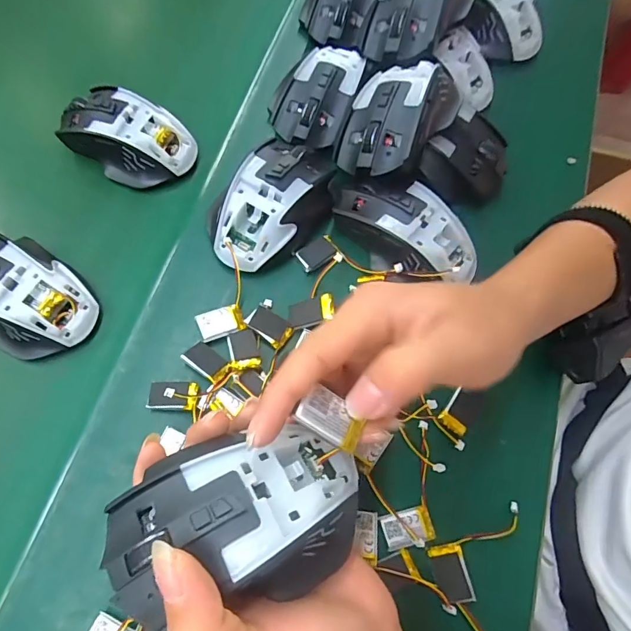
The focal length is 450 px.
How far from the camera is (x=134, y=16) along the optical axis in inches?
49.51

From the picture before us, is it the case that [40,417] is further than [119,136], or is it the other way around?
[119,136]

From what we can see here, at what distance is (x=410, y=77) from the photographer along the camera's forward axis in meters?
0.34

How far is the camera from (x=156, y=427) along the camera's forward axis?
0.28m

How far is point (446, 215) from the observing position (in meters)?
0.34

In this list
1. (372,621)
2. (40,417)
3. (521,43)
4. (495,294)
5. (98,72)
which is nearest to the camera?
(372,621)

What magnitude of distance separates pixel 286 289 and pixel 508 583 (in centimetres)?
23.9

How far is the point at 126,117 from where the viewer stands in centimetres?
35.3

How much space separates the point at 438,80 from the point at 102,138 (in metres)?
0.26

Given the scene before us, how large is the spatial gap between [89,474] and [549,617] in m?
0.36

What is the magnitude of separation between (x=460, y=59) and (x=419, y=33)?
0.06m

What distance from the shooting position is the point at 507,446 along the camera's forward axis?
30.8 cm

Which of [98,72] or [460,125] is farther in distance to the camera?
[98,72]

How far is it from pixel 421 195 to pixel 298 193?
9.0cm

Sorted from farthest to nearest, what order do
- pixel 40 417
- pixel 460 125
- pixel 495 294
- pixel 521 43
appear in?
1. pixel 521 43
2. pixel 460 125
3. pixel 40 417
4. pixel 495 294

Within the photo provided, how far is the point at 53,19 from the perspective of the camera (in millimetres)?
1153

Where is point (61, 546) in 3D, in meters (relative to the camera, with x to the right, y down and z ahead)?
(-0.155, 0.141, 0.247)

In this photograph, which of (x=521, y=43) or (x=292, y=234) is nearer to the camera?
(x=292, y=234)

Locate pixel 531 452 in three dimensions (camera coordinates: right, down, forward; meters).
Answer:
(0.145, 0.094, 0.312)

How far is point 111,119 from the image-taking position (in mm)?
349

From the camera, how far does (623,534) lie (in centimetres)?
31.0

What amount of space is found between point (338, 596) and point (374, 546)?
7.8 centimetres

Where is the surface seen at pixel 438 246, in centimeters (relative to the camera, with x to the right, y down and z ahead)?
(8.5, -4.7, 32.9)
